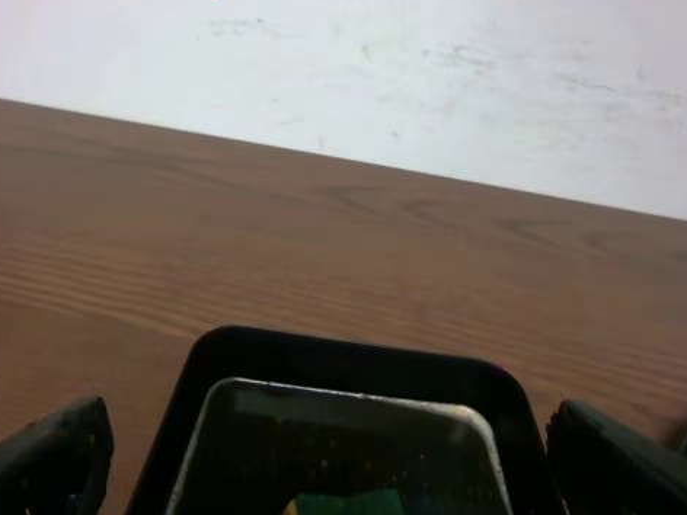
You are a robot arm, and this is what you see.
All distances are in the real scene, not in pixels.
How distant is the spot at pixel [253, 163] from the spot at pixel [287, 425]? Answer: 36.3cm.
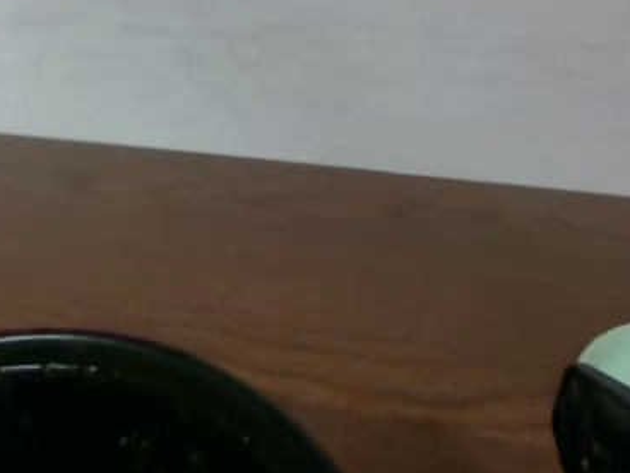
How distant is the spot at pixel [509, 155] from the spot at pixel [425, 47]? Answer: 14.8cm.
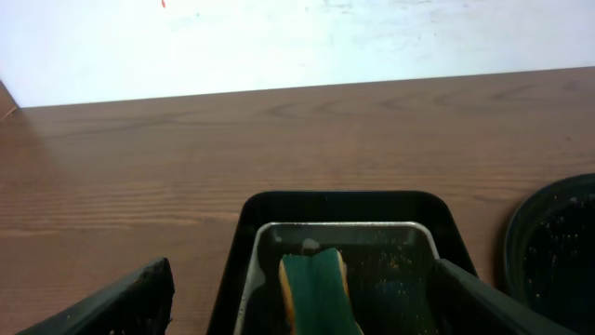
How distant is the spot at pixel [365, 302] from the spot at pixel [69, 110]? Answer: 65.5cm.
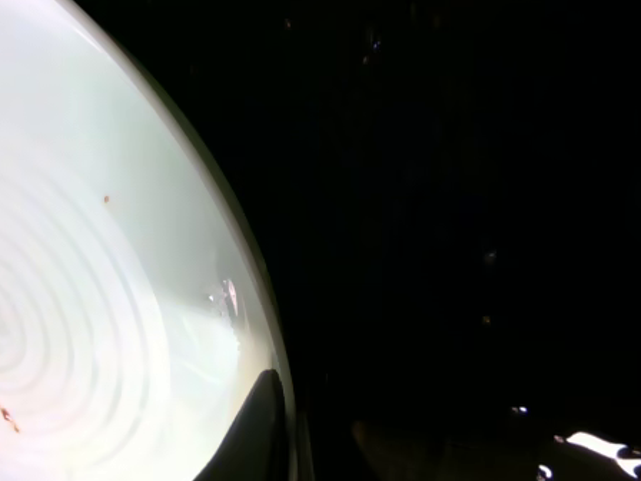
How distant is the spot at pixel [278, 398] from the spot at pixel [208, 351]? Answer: 3.2cm.
